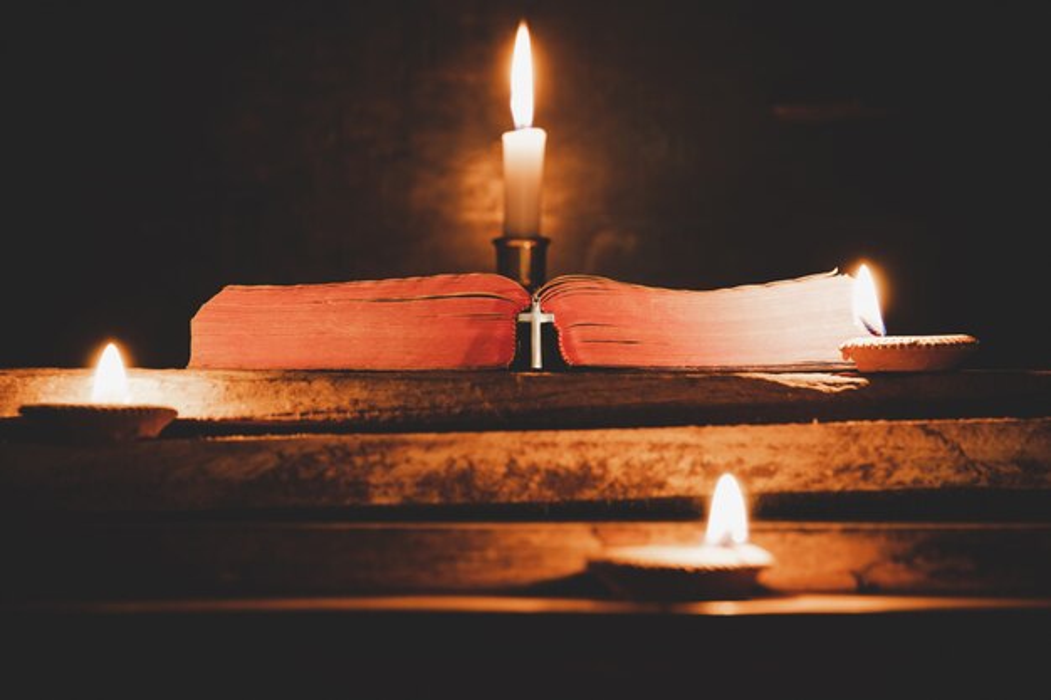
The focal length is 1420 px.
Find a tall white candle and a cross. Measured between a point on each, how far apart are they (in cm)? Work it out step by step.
Tall white candle: at (522, 148), depth ≈ 60.6 cm
Cross: at (536, 331), depth ≈ 57.3 cm
Gap across the image ≈ 7.9 cm
Depth gap = 60.6 - 57.3 = 3.3 cm
Straight-line distance = √(gap across the image² + depth gap²) = √(7.9² + 3.3²) = 8.6 cm
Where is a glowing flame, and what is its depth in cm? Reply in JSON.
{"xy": [521, 79], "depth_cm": 62.0}
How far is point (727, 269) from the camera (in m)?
0.800
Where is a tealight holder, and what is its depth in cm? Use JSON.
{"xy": [684, 571], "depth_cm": 47.3}
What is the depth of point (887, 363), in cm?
53.6
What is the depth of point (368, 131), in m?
0.802
